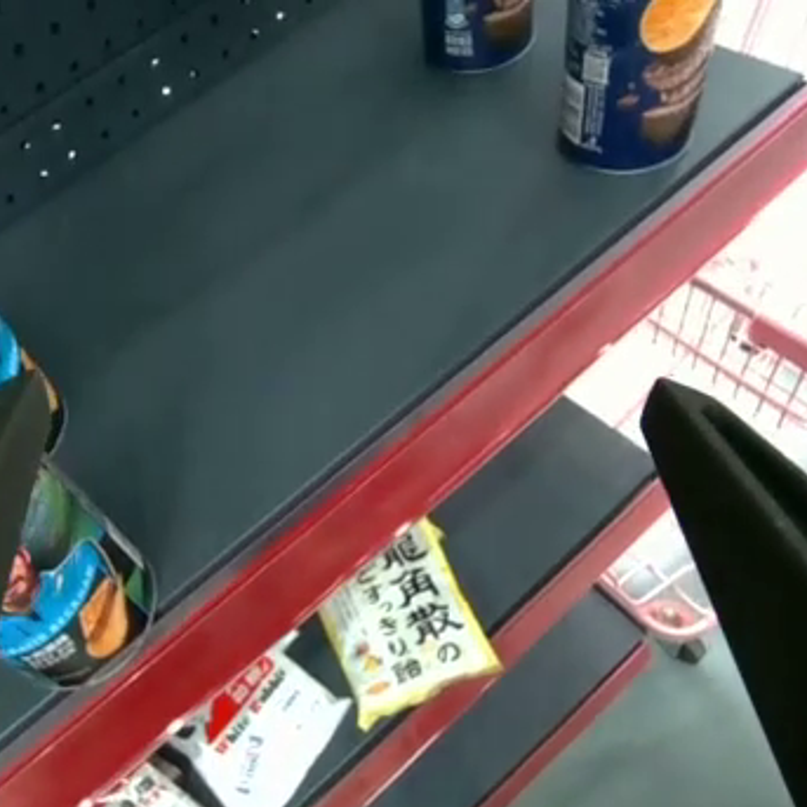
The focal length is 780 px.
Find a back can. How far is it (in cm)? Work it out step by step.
Pixel: (641, 45)
Edge pixels: (565, 78), (701, 88)
Apparent size = √((701 - 565)² + (88 - 78)²) = 136 px
Actual size ≈ 6.1 cm
Distance from the camera = focal length · actual size / apparent size = 780 · 6.1 / 136 = 35.0 cm
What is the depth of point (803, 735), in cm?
8.9
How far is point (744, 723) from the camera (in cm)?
104.7
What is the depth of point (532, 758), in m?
0.999
